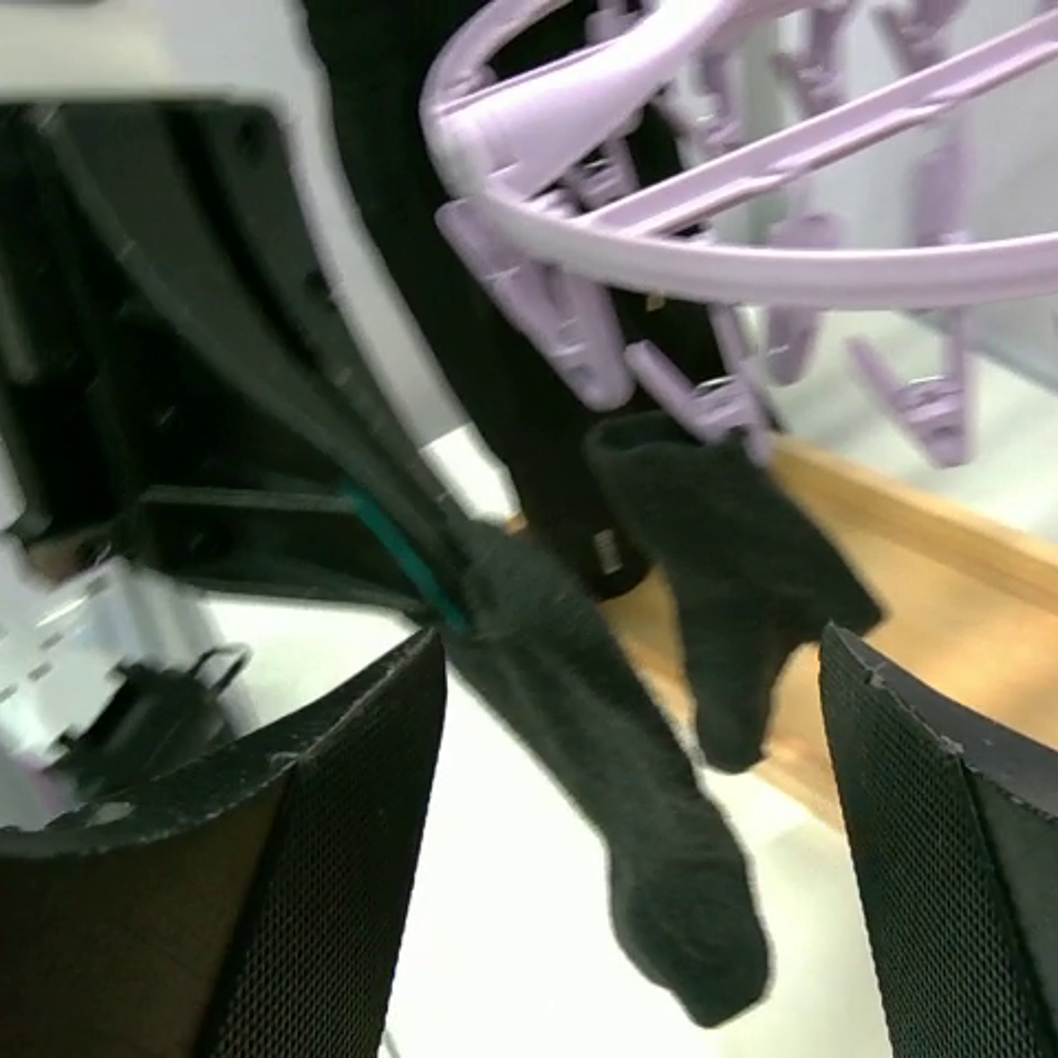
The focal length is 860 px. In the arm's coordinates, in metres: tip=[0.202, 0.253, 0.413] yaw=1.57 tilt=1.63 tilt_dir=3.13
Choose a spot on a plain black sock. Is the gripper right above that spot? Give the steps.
Plain black sock: pixel (622, 840)
Where the gripper would land: (680, 841)
Offset right in the picture ≈ -0.015 m
Offset up in the picture ≈ 0.003 m
Picture right, in the arm's axes = (cos(yaw), sin(yaw)) = (cos(1.57), sin(1.57)) = (0.001, 1.000)
Picture up, in the arm's axes = (-sin(yaw), cos(yaw)) = (-1.000, 0.001)
Move = offset right × picture right + offset up × picture up = -0.015 × (0.001, 1.000) + 0.003 × (-1.000, 0.001) = (-0.003, -0.015) m
Target = tip + move = (0.202, 0.253) + (-0.003, -0.015) = (0.199, 0.238) m
Distance to move = √((-0.003)² + (-0.015)²) = 0.015 m
Lined up (within 0.02 m)? 0.015 < 0.02, so yes
